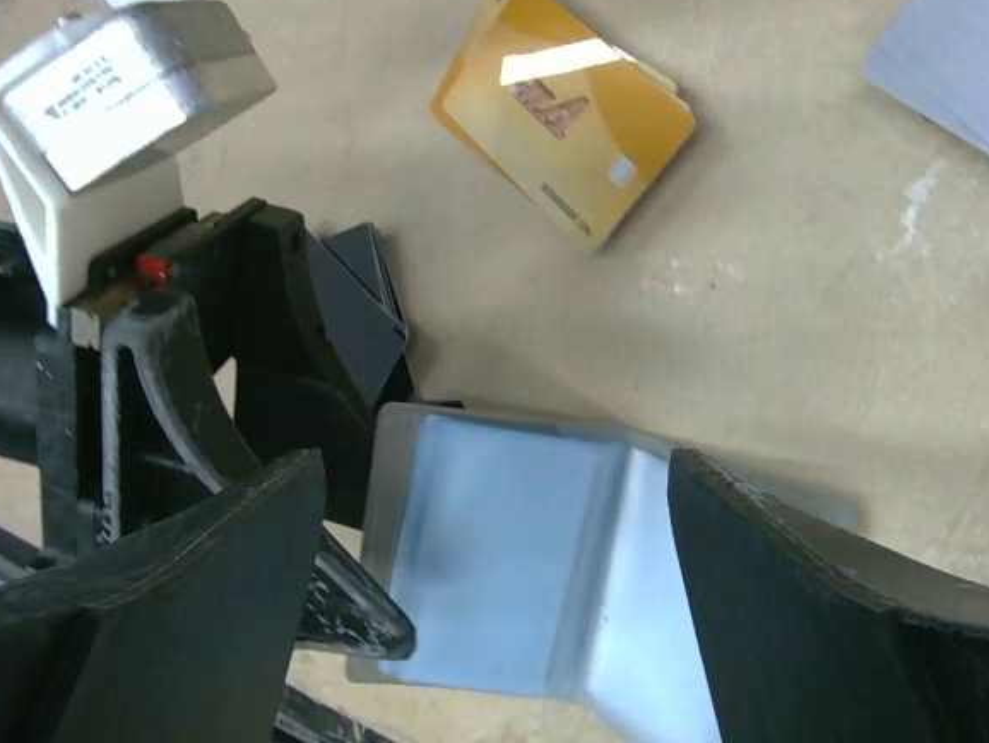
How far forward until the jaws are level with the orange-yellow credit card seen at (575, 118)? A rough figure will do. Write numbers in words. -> one hundred forty millimetres
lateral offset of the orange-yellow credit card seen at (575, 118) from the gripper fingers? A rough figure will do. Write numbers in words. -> right: twenty-seven millimetres
